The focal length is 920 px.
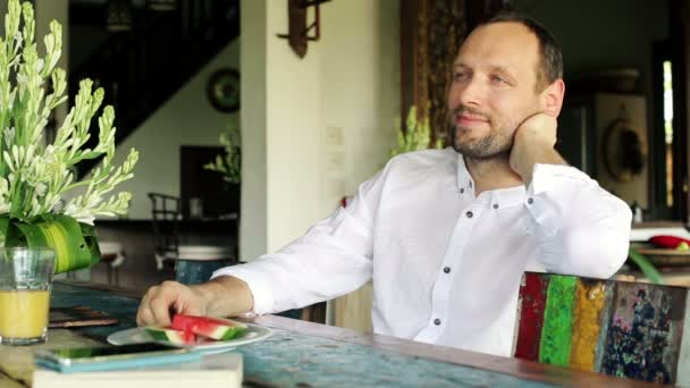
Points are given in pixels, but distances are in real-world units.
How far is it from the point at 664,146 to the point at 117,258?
5.19 metres

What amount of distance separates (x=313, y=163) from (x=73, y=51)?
28.6 ft

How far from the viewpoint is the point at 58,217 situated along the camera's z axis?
1.67m

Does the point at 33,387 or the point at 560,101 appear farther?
the point at 560,101

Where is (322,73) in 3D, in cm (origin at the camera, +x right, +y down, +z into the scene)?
(-13, -73, 550)

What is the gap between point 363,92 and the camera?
18.5 ft

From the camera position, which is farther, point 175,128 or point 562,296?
point 175,128

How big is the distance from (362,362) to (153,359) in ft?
1.04

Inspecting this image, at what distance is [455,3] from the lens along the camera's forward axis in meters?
5.85

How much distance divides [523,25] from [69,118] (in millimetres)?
1071

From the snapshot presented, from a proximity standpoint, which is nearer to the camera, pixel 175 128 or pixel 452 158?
pixel 452 158

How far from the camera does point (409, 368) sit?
3.91ft

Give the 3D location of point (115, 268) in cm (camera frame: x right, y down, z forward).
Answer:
(-201, 65, 802)

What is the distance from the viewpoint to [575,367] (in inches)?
54.1

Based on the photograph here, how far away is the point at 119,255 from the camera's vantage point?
7.20 metres

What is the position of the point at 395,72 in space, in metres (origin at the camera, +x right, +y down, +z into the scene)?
(0.32, -0.77, 5.78)

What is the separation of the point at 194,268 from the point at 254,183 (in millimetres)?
2980

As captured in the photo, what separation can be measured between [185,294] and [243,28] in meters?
3.78

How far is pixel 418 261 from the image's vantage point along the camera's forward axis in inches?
82.7

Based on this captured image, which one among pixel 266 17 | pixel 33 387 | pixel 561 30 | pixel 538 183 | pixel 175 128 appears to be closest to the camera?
pixel 33 387

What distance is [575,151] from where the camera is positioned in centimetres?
905

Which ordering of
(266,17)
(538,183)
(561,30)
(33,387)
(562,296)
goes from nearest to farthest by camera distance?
(33,387) → (562,296) → (538,183) → (266,17) → (561,30)

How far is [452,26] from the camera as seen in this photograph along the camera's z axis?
5812mm
